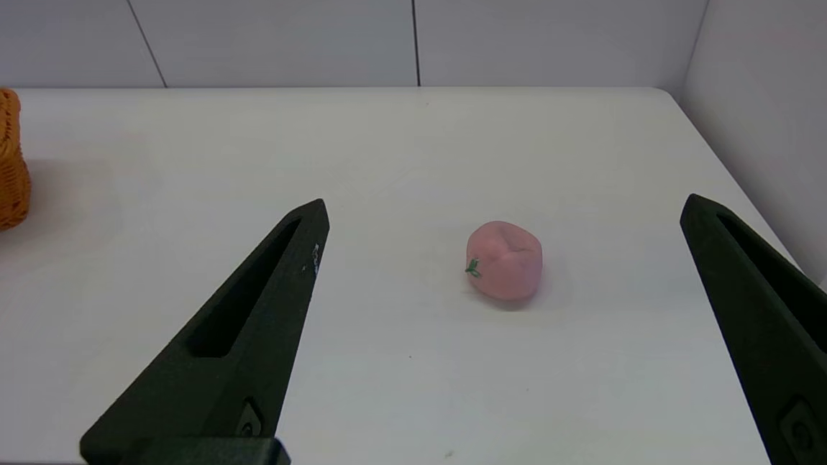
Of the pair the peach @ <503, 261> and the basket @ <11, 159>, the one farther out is the basket.
